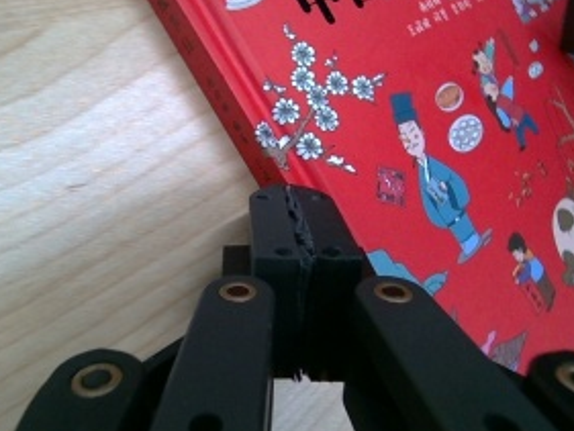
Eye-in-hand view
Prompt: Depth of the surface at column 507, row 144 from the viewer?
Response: Depth: 145 millimeters.

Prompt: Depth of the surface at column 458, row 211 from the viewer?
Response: Depth: 122 millimeters.

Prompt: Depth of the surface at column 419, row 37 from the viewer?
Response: Depth: 129 millimeters.

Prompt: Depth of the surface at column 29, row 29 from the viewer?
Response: Depth: 92 millimeters.

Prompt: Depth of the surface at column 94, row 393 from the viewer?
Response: Depth: 53 millimeters.

